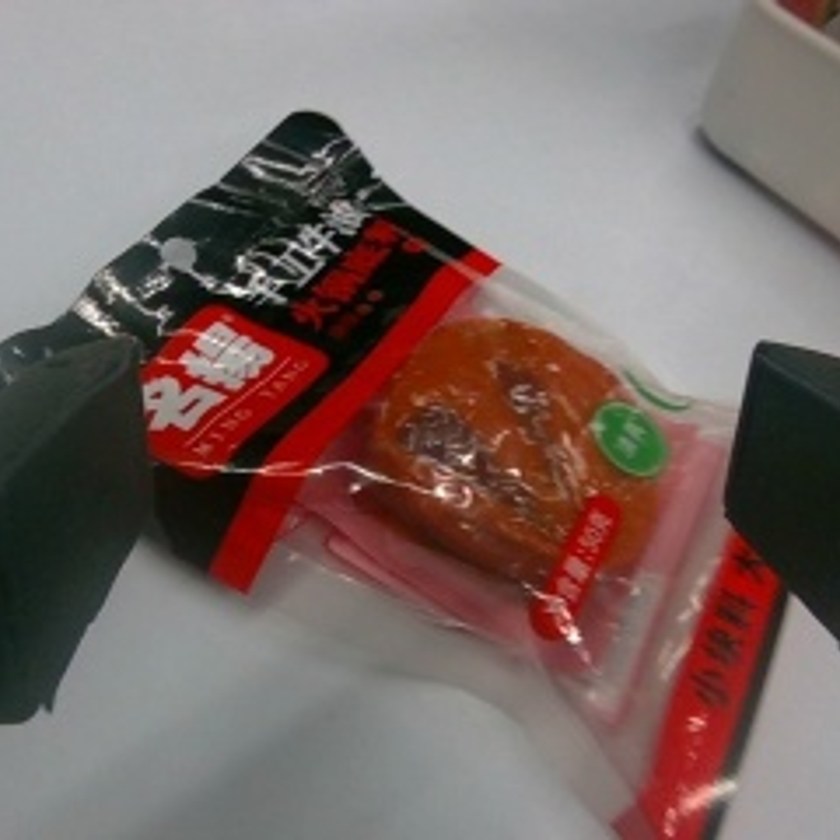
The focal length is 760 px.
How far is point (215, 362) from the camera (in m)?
0.159
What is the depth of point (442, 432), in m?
0.147
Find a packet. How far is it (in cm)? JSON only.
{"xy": [425, 456], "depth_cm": 14.3}
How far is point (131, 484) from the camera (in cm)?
9.3
